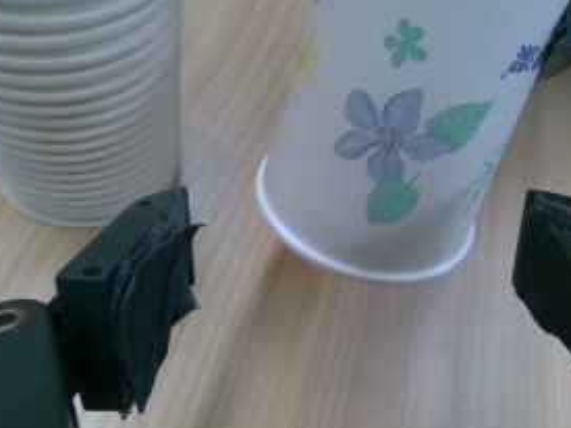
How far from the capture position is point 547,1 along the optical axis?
0.299ft

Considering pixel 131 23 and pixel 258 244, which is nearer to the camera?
pixel 131 23

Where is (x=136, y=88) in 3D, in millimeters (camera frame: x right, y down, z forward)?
(-42, -36, 129)

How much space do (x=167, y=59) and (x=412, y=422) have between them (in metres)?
0.150

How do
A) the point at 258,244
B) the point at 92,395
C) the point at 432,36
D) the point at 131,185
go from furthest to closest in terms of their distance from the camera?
the point at 258,244 > the point at 131,185 > the point at 432,36 > the point at 92,395

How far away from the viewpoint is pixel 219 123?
21.5 cm

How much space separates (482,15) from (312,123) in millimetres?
47

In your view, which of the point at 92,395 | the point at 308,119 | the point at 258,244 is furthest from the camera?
the point at 258,244

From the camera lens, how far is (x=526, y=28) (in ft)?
0.308

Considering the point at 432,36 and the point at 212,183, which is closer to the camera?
the point at 432,36

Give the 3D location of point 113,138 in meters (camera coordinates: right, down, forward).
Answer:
(-0.052, -0.023, 0.139)

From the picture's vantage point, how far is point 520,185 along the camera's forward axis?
23.5cm

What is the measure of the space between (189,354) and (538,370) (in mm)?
142

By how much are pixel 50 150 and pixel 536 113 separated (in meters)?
0.266

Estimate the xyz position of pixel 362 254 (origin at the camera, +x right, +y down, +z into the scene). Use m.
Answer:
(0.022, 0.012, 0.129)

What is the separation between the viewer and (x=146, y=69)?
0.127m

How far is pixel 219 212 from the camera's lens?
191mm

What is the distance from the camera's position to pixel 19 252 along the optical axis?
0.550 ft

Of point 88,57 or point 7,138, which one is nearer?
point 88,57

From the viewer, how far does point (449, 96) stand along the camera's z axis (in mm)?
101

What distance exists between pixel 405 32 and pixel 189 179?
124 mm

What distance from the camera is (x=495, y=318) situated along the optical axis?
7.52 inches

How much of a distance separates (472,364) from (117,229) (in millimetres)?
155
